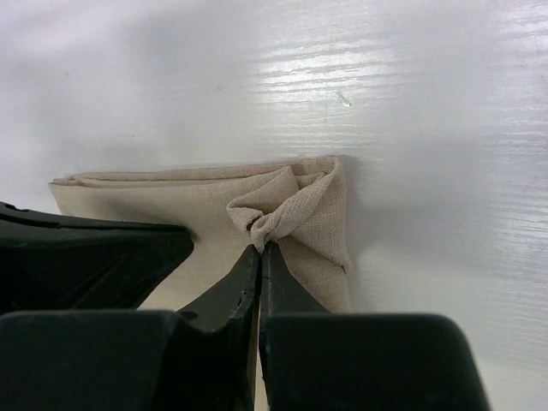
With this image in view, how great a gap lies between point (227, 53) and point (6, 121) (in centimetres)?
20.0

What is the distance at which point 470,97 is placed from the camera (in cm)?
12.1

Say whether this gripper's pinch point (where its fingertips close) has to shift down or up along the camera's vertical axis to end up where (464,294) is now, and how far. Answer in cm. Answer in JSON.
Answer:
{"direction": "down", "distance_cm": 1.9}

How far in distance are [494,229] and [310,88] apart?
94mm

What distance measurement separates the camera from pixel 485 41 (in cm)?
11.3

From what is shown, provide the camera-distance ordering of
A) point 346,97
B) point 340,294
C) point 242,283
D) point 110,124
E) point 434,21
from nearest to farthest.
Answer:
point 242,283, point 434,21, point 346,97, point 340,294, point 110,124

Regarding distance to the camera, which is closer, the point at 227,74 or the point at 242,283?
the point at 242,283

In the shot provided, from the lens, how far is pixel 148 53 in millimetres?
173

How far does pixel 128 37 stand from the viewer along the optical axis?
0.573ft

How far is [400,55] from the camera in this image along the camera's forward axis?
126mm

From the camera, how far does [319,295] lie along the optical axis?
16.1 cm

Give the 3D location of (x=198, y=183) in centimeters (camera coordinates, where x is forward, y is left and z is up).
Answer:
(18.1, 4.1, 1.3)

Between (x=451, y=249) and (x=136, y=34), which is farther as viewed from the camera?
(x=136, y=34)

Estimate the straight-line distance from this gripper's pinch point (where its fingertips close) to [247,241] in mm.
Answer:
28

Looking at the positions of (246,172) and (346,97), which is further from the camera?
(246,172)

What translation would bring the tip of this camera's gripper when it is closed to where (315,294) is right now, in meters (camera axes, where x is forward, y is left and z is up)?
(0.012, -0.024, -0.022)

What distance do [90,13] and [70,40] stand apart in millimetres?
24

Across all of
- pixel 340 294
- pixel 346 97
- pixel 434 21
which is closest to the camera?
pixel 434 21

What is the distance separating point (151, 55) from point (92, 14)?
0.043 metres

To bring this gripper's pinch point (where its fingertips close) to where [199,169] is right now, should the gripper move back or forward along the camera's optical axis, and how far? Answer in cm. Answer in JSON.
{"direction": "forward", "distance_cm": 3.5}

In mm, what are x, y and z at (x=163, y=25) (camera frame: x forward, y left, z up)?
(163, 54, 89)

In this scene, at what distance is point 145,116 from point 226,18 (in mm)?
73

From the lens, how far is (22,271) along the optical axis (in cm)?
13.6

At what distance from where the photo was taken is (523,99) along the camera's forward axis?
0.376ft

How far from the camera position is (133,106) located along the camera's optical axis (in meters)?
0.190

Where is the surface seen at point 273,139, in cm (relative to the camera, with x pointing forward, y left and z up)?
(16.0, 0.1, 3.2)

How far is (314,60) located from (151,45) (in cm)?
8.8
